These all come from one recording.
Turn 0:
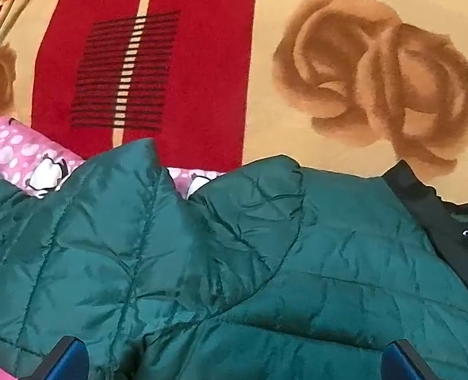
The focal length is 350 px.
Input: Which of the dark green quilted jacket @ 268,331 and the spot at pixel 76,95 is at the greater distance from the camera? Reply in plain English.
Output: When the dark green quilted jacket @ 268,331 and the spot at pixel 76,95 are compared by camera distance, the farther is the spot at pixel 76,95.
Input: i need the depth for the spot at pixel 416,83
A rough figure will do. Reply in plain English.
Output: The spot at pixel 416,83 has a depth from the camera of 29 centimetres.
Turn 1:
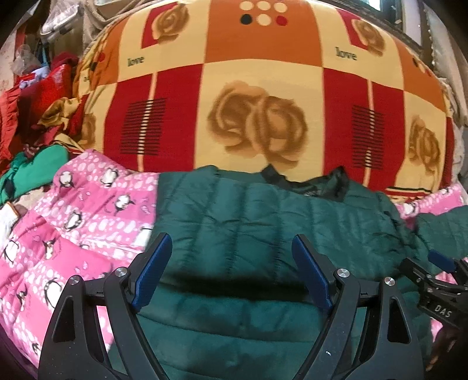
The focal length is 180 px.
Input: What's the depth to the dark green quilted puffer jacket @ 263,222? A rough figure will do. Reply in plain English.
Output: Along the camera's viewing axis, the dark green quilted puffer jacket @ 263,222 is 22 centimetres out.
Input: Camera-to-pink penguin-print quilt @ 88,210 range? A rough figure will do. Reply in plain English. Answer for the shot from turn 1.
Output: The image puts the pink penguin-print quilt @ 88,210 at a depth of 27 centimetres.
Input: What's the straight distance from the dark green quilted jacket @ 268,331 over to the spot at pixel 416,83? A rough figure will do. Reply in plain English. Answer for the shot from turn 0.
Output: In the real scene, the dark green quilted jacket @ 268,331 and the spot at pixel 416,83 are separated by 27 centimetres, point to point.
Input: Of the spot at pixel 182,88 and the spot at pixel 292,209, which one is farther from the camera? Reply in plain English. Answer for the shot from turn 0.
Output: Given the spot at pixel 292,209 and the spot at pixel 182,88, the farther one from the lens is the spot at pixel 182,88.
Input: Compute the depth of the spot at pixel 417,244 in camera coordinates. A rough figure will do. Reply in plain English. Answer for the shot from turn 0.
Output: The image puts the spot at pixel 417,244 at a depth of 24 centimetres.
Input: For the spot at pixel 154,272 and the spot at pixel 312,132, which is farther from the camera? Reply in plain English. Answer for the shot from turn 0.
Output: Between the spot at pixel 154,272 and the spot at pixel 312,132, the more distant from the lens is the spot at pixel 312,132.
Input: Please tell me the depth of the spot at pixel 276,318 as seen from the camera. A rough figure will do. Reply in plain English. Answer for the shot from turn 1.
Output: The z-distance from the camera to the spot at pixel 276,318 is 15 centimetres.
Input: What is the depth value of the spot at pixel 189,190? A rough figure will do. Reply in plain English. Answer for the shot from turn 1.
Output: The camera is separated from the spot at pixel 189,190 by 24 centimetres.
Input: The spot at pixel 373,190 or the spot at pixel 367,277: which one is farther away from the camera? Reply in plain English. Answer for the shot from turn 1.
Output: Of the spot at pixel 373,190 and the spot at pixel 367,277, the one sitting further away is the spot at pixel 373,190.
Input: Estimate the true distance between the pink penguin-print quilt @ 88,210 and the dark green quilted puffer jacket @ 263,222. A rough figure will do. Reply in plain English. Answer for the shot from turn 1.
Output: The 3D distance between the pink penguin-print quilt @ 88,210 and the dark green quilted puffer jacket @ 263,222 comes to 32 centimetres.
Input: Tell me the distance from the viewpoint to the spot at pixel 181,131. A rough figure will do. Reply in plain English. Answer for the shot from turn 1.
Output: The distance from the camera to the spot at pixel 181,131 is 36 centimetres.
